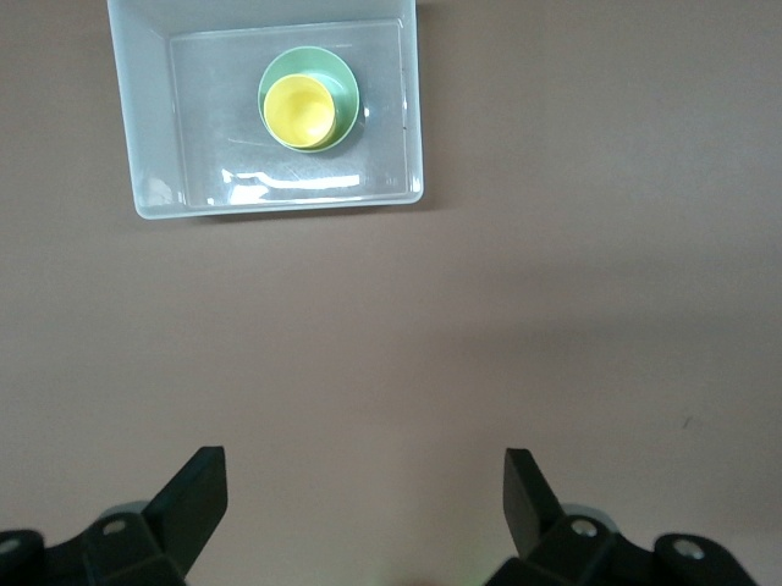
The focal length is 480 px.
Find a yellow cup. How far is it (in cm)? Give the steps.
Pixel: (299, 110)
Edges: (299, 75), (299, 148)
Span in the image = 148 - 75 = 73 px
Physical span: about 7.8 cm
Depth = focal length * physical span / span in the image = 480 * 7.8 / 73 = 51.3 cm
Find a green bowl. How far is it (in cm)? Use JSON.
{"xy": [315, 61], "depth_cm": 56.8}
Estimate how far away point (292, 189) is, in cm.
61.3
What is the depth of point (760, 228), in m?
0.607
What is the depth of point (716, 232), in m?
0.609
